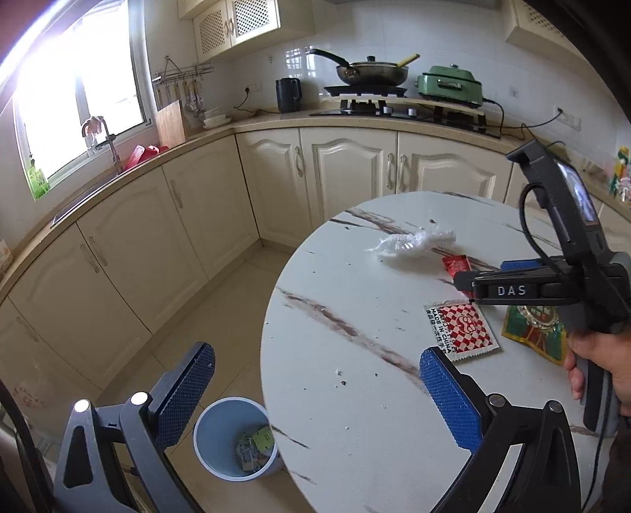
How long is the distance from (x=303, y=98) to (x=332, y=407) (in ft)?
5.463

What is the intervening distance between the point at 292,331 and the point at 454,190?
790 mm

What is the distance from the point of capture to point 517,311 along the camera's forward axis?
188mm

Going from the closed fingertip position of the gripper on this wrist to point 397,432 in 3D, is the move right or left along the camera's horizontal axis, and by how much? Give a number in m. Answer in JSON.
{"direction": "right", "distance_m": 0.053}

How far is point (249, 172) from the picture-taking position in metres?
1.168

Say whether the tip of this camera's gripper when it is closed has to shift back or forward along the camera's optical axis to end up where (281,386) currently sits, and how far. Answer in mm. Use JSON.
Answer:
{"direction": "forward", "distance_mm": 38}

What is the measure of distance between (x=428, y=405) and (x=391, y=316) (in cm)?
8.6

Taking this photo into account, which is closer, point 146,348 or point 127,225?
point 127,225

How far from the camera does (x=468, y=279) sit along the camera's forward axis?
7.93 inches

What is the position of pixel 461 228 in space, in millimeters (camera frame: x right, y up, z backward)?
(204, 69, -307)

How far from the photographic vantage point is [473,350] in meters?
0.170

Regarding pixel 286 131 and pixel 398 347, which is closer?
pixel 398 347

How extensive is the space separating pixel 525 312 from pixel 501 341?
55 mm

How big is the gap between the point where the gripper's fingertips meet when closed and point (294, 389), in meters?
0.061

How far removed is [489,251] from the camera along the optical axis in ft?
0.868

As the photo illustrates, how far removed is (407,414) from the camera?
0.469 feet

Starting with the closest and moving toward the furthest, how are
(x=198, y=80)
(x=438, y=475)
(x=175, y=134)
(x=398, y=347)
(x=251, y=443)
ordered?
(x=438, y=475) → (x=398, y=347) → (x=251, y=443) → (x=175, y=134) → (x=198, y=80)

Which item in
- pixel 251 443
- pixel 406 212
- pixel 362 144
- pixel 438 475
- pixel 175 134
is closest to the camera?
pixel 438 475

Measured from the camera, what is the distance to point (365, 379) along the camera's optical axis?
168 millimetres

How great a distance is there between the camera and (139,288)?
87.1 cm

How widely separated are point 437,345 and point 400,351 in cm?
3.3

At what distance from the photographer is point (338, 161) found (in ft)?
2.952

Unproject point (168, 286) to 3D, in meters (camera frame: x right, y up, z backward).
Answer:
(-0.693, -0.043, -1.015)

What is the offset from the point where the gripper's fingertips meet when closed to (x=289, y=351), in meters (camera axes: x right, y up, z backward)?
(-0.022, -0.024, -0.061)

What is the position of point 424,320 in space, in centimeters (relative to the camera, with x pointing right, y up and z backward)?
(9.3, -3.8, -20.1)

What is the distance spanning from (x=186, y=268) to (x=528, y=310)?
123.6 cm

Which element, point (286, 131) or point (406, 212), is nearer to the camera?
point (406, 212)
